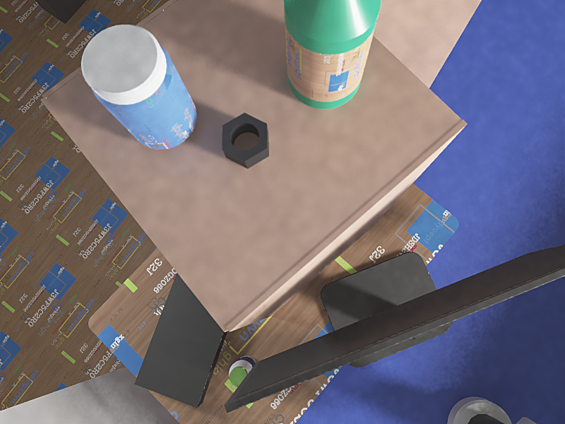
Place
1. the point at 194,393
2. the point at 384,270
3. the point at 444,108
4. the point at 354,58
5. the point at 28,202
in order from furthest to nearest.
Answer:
the point at 28,202 → the point at 384,270 → the point at 194,393 → the point at 444,108 → the point at 354,58

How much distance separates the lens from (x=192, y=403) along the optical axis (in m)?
0.770

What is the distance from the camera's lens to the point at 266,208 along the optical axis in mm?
364

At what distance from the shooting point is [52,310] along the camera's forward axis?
1.677 m

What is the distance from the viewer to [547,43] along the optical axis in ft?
3.103

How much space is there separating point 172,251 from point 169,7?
0.789 ft

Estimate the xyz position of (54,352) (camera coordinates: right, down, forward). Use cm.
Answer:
(-89.1, 54.8, 164.2)

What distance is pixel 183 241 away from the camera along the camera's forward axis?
36.1cm

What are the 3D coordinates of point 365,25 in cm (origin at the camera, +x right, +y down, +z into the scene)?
(5.6, -12.6, 28.4)

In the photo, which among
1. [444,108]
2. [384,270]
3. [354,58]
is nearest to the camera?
[354,58]

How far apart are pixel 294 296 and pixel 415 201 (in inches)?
12.59

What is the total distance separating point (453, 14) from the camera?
0.579m

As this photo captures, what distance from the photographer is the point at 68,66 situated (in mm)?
1914

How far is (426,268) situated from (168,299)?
1.680 feet

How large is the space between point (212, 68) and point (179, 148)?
8.3 centimetres

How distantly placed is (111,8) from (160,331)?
1760 mm

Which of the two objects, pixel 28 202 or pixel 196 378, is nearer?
pixel 196 378

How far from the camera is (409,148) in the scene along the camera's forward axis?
14.59 inches

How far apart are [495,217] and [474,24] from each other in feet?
1.483

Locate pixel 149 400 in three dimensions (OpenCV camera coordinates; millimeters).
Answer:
(-369, 522, 1163)

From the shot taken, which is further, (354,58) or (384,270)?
(384,270)

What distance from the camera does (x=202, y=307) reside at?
807 millimetres

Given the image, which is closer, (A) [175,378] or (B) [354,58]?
(B) [354,58]
